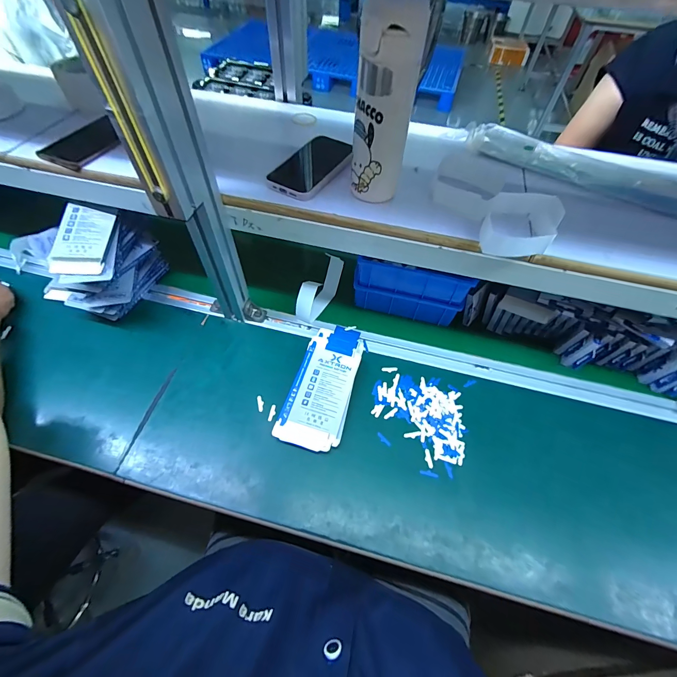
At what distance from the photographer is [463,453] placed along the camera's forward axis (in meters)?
0.490

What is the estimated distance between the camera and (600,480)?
0.491 m

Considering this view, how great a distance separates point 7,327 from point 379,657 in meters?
0.755

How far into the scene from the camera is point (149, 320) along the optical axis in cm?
61.9

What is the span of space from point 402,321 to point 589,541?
43.1cm

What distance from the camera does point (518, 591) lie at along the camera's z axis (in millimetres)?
402

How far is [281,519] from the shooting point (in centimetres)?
44.3

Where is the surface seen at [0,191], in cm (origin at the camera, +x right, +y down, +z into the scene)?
(-81.3, -35.4, 79.2)

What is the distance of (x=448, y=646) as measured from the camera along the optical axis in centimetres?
24.8

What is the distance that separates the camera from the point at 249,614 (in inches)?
9.40

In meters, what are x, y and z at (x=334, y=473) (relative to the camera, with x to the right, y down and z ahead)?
(-0.006, 0.194, 0.471)

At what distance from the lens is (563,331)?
571 mm

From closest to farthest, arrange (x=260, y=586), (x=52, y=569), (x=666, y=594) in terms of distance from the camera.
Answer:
1. (x=260, y=586)
2. (x=666, y=594)
3. (x=52, y=569)

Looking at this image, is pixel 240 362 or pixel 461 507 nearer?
pixel 461 507

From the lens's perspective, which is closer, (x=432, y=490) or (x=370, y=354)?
(x=432, y=490)

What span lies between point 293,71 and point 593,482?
825 mm

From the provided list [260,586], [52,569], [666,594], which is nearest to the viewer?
[260,586]

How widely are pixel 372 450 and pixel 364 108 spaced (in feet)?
1.444

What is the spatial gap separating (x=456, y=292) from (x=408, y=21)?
13.83 inches

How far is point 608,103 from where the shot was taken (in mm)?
775

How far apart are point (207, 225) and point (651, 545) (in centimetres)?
73.7

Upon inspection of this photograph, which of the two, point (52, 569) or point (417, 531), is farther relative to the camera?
point (52, 569)

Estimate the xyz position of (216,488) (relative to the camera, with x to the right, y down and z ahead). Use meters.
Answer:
(-0.170, 0.209, 0.458)
